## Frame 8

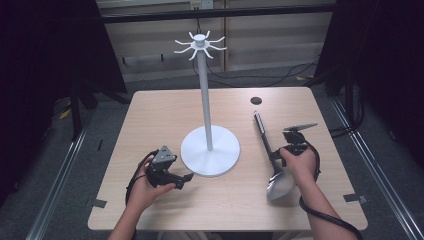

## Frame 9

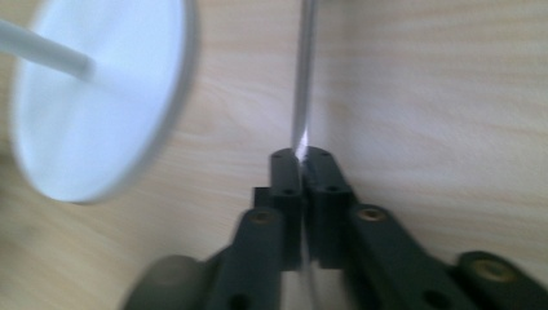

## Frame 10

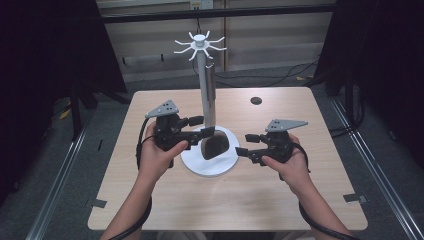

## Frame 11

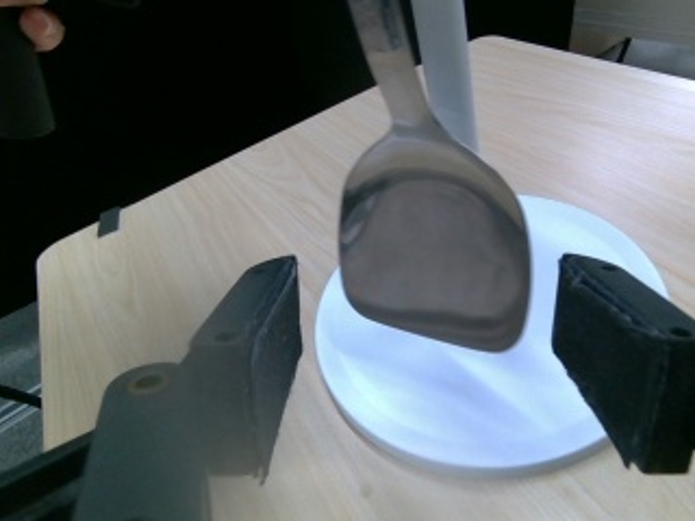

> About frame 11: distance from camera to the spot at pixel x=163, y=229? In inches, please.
18.6
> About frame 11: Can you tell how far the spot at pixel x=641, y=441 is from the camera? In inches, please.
2.8
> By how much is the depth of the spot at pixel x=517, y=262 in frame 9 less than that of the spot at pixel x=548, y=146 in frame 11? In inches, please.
11.9
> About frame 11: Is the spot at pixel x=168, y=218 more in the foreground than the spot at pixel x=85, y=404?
Nope.
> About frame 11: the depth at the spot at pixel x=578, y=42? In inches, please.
67.1
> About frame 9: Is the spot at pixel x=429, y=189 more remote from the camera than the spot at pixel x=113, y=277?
Nope.
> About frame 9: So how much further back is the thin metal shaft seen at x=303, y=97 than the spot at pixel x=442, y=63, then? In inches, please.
0.9
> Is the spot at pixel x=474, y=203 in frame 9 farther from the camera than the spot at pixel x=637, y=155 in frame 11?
Nope.
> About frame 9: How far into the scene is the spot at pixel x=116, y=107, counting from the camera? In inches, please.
7.6
